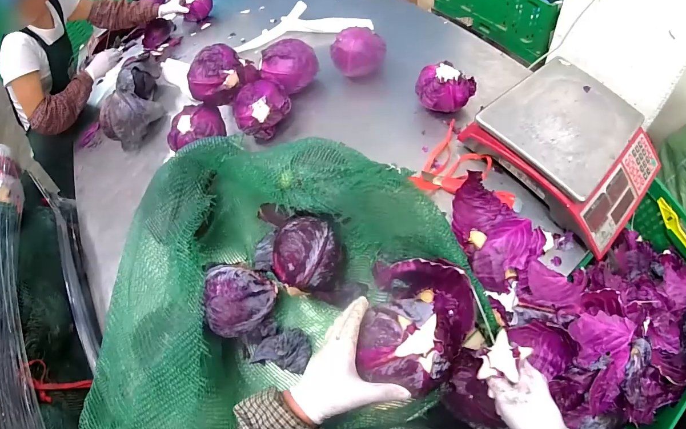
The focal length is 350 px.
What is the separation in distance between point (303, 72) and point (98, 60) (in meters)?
0.760

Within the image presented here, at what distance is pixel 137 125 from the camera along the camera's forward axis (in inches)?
30.33

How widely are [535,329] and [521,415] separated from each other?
18.2 cm

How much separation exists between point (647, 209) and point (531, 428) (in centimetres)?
72.9

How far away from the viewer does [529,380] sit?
0.307 meters

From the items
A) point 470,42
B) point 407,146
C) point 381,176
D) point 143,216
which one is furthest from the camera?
point 470,42

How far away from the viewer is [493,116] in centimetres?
52.0

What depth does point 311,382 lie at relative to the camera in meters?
0.354

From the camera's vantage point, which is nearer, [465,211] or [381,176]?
[381,176]

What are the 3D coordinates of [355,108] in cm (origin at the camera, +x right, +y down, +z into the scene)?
(2.3, -22.6, 72.3)

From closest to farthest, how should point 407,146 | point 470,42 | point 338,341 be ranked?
point 338,341 < point 407,146 < point 470,42

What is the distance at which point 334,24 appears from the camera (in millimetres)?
862

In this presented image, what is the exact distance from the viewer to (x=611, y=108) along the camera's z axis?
48.3 cm

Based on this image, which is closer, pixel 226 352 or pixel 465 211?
pixel 226 352

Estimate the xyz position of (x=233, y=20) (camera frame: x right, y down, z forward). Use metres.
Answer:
(-0.396, -0.677, 1.046)

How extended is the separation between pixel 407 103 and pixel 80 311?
806mm

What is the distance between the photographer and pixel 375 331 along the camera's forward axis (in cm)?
37.3

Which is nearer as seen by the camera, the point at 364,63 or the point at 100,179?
the point at 364,63

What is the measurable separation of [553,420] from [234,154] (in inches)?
21.68

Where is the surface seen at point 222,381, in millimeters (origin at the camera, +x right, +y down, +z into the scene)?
(-178, 231, 436)

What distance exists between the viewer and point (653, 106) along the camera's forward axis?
82.4cm

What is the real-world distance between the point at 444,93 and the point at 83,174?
0.988 meters

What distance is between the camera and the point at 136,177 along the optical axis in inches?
29.79
